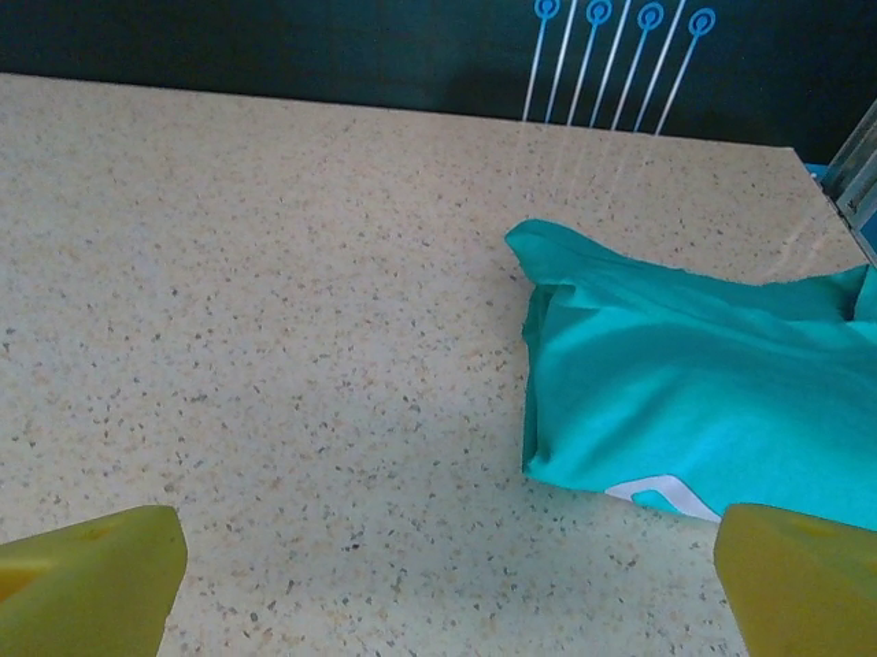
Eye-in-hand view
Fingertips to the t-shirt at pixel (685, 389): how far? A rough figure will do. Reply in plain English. Right now, the t-shirt is 140 millimeters from the gripper tips.
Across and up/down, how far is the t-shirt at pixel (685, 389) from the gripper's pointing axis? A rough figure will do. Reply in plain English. To center the t-shirt at pixel (685, 389) on the tool axis, the gripper moves 90 millimeters right and 35 millimeters down.
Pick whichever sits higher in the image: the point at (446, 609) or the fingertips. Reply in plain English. In the image, the fingertips appear higher than the point at (446, 609).
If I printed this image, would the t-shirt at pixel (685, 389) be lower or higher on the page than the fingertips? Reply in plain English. In the image, the t-shirt at pixel (685, 389) appears higher than the fingertips.
